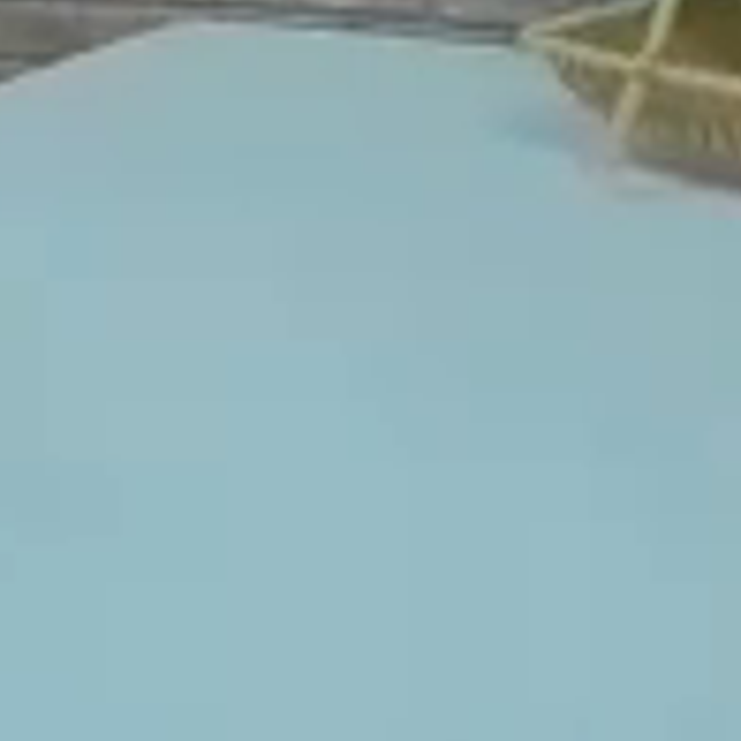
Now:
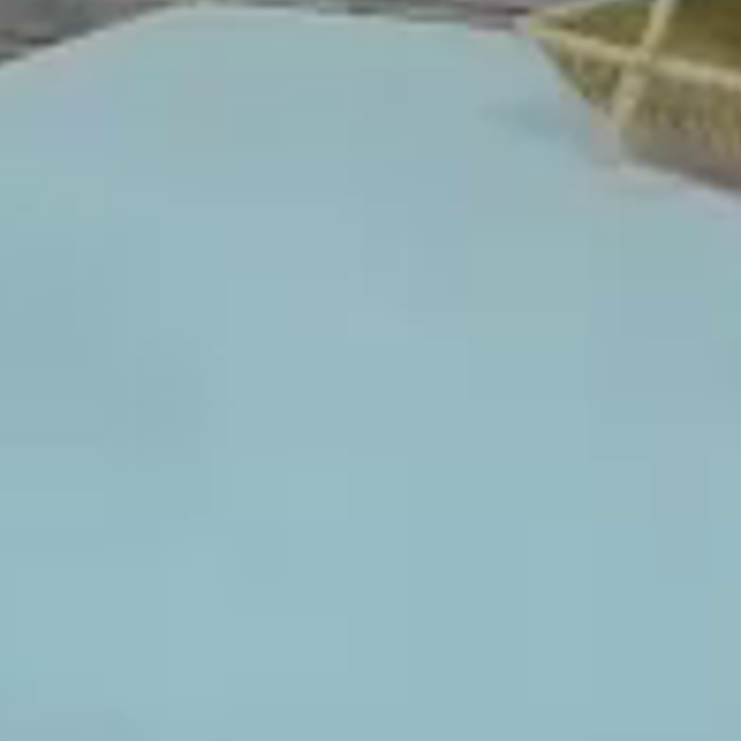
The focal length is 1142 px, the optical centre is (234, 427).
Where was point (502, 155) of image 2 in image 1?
[500, 162]
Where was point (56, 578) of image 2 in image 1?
[120, 544]
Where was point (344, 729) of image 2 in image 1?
[410, 670]
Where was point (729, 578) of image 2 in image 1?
out of view
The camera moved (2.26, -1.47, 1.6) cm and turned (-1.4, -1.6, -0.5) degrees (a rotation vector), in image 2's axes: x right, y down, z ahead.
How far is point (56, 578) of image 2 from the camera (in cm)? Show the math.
Same point in image 1: (120, 544)
Lens distortion: small
Corrected for the turn = (120, 544) rotated by (1.4, 1.6, 0.5) degrees = (151, 515)
Shift in x = 151 - 56 = 95 px
Pixels from centre = 151 - 234 = -83 px
Depth = (focal length * move right - pixels from centre * move ahead) / shift = (1142 * 2.26 - (-83) * 1.6) / 95 = (2580.92 - (-132.8)) / 95 = 2713.72 / 95 = 28.6 cm
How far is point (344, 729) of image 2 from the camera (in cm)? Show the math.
Same point in image 1: (410, 670)
Lens distortion: small
Corrected for the turn = (410, 670) rotated by (1.4, 1.6, 0.5) degrees = (440, 644)
Shift in x = 440 - 344 = 96 px
Pixels from centre = 440 - 234 = 206 px
Depth = (focal length * move right - pixels from centre * move ahead) / shift = (1142 * 2.26 - 206 * 1.6) / 96 = (2580.92 - 329.6) / 96 = 2251.32 / 96 = 23.5 cm
